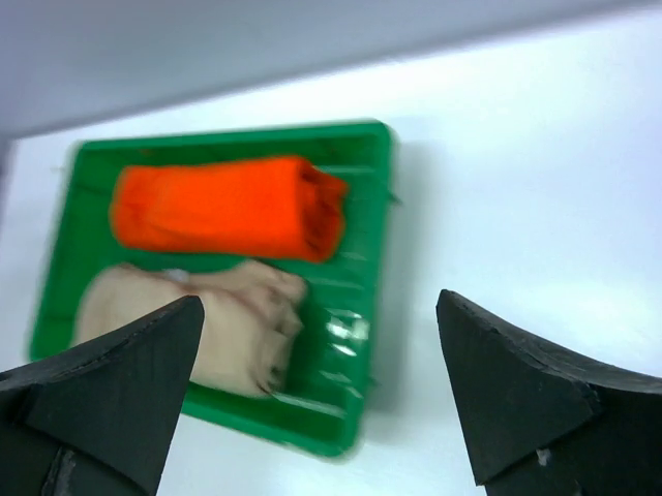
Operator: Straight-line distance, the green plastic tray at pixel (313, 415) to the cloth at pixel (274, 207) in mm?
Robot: 166 mm
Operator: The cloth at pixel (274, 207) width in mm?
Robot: 77 mm
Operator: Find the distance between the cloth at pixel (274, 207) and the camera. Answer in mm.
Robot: 318 mm
